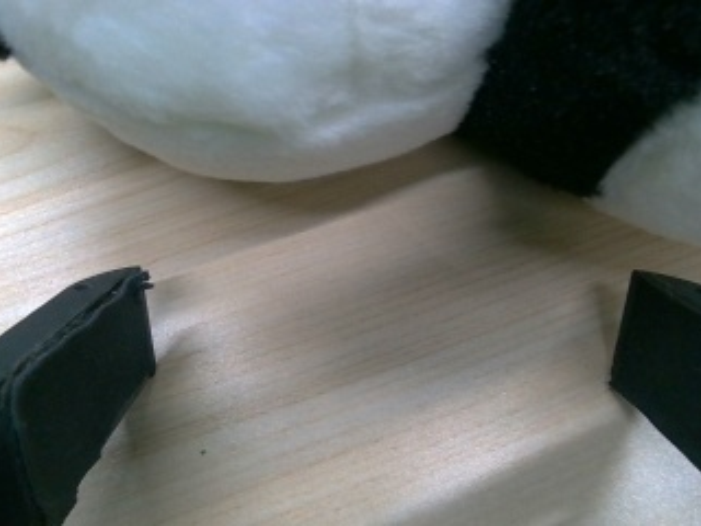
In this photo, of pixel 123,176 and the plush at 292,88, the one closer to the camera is the plush at 292,88.
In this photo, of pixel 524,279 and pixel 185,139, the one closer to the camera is pixel 185,139.
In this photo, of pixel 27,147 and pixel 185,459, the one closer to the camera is pixel 185,459.
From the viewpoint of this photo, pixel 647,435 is 0.095 metres away.
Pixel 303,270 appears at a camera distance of 0.108 metres.
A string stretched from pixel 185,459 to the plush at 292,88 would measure 0.072 metres.
